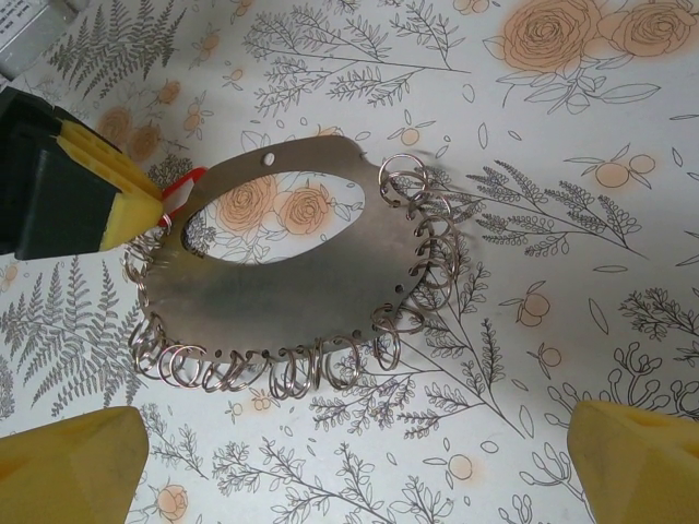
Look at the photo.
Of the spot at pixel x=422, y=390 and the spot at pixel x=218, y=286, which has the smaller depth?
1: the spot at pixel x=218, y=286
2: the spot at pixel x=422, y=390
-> 2
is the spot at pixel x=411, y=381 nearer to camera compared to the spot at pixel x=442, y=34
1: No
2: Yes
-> 2
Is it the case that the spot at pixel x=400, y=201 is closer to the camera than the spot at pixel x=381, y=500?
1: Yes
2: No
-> 2
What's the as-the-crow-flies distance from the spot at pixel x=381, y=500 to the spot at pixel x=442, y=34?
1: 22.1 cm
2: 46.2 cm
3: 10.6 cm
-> 1
